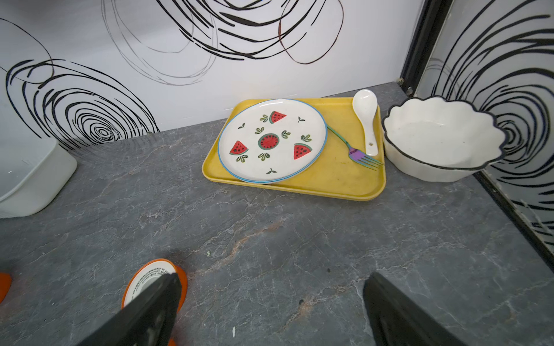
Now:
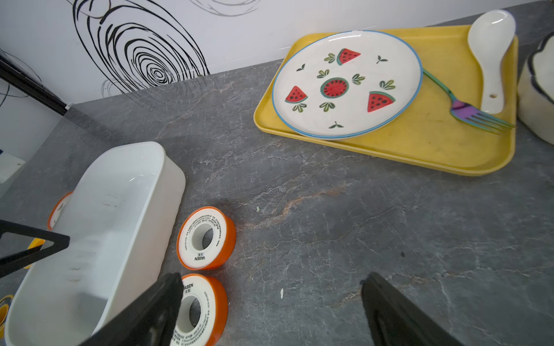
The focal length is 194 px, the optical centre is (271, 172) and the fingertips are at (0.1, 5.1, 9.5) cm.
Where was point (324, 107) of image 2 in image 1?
[262, 157]
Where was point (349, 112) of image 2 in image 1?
[281, 160]
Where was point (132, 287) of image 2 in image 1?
out of view
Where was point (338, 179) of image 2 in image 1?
[276, 215]
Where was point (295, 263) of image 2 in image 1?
[244, 298]
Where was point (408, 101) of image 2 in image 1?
[320, 150]
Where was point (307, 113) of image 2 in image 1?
[248, 162]
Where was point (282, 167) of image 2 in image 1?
[230, 211]
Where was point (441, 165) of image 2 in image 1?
[346, 195]
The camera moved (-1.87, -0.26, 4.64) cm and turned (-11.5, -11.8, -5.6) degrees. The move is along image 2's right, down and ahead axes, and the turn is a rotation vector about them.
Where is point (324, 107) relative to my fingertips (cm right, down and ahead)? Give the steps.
In image 1: (262, 157)
Lens distortion: small
With the camera's turn undone = (262, 157) rotated by (11.5, 11.8, 5.6) degrees = (306, 117)
Disparity in x = 306 − 324 = -18 px
Pixels from centre = 306 − 271 = 35 px
Depth = (focal length × move right − pixels from centre × move ahead) / disparity = (194 × (-1.87) − 35 × 4.64) / (-18) = (-362.78 − 162.4) / (-18) = -525.18 / (-18) = 29.2 cm
Right of the camera ≈ 8.1 cm
Down from the camera ≈ -9.0 cm
Offset = (right, down, depth) − fingertips = (8.1, -9.0, 29.2) − (0.1, 5.1, 9.5) = (8.0, -14.1, 19.7) cm
Between the fingers? no
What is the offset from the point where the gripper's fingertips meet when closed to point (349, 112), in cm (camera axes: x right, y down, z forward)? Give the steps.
In image 1: (281, 160)
Lens distortion: small
With the camera's turn undone = (281, 160) rotated by (11.5, 11.8, 5.6) degrees = (326, 122)
Disparity in x = 326 − 349 = -23 px
Pixels from centre = 326 − 271 = 55 px
Depth = (focal length × move right − pixels from centre × move ahead) / disparity = (194 × (-1.87) − 55 × 4.64) / (-23) = (-362.78 − 255.2) / (-23) = -617.98 / (-23) = 26.9 cm
Right of the camera ≈ 10.9 cm
Down from the camera ≈ -7.7 cm
Offset = (right, down, depth) − fingertips = (10.9, -7.7, 26.9) − (0.1, 5.1, 9.5) = (10.8, -12.8, 17.4) cm
Between the fingers? no
